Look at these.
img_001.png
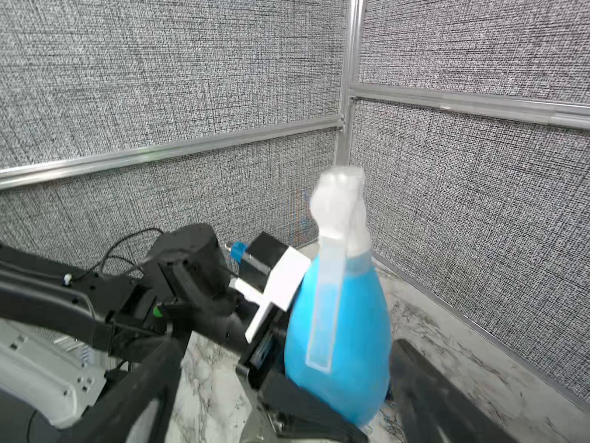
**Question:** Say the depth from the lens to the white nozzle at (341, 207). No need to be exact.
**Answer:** About 14 centimeters

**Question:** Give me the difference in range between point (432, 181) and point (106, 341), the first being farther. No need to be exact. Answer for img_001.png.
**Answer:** About 39 centimeters

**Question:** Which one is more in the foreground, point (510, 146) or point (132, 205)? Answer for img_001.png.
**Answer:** Point (510, 146)

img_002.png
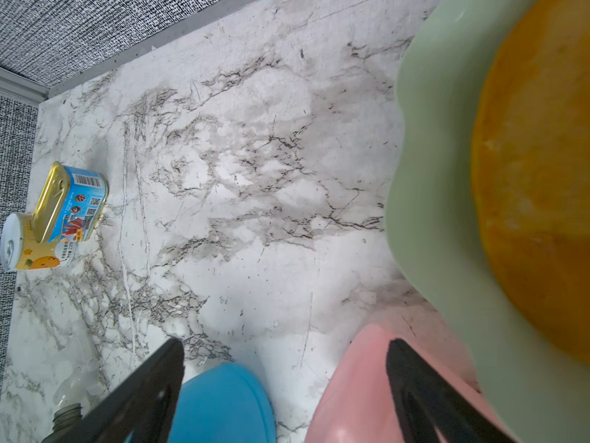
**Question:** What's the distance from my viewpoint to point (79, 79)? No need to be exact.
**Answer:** About 40 centimeters

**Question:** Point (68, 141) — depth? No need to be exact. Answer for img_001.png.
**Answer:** About 48 centimeters

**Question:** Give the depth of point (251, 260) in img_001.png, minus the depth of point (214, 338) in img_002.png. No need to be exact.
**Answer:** -4 centimeters

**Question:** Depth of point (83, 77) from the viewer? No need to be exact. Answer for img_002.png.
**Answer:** About 39 centimeters

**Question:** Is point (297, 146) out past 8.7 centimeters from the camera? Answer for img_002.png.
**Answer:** Yes

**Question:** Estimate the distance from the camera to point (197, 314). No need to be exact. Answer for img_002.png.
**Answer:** About 24 centimeters

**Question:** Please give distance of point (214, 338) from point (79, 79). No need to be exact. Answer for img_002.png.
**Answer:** About 46 centimeters

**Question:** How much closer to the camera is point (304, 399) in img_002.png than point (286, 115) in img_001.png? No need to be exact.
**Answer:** 54 centimeters

